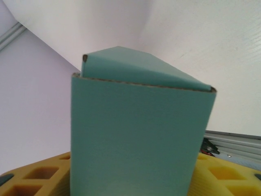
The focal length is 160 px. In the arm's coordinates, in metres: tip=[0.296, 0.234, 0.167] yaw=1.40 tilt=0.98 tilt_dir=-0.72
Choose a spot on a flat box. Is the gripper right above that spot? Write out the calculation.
Flat box: at (138, 134)
Going straight down, the gripper lands at: (241, 5)
Offset right in the picture ≈ -0.003 m
Offset up in the picture ≈ 0.043 m (measured in the arm's xy plane; from this camera angle, the point appears below the landing spot)
Picture right, in the arm's axes = (cos(yaw), sin(yaw)) = (cos(1.40), sin(1.40)) = (0.170, 0.985)
Picture up, in the arm's axes = (-sin(yaw), cos(yaw)) = (-0.985, 0.170)
Move = offset right * picture right + offset up * picture up = -0.003 * (0.170, 0.985) + 0.043 * (-0.985, 0.170) = (-0.043, 0.004) m
New position = tip + move = (0.296, 0.234) + (-0.043, 0.004) = (0.253, 0.238) m
Distance to move = sqrt((-0.043)^2 + 0.004^2) = 0.043 m
Lined up (within 0.02 m)? 0.043 >= 0.02, so no
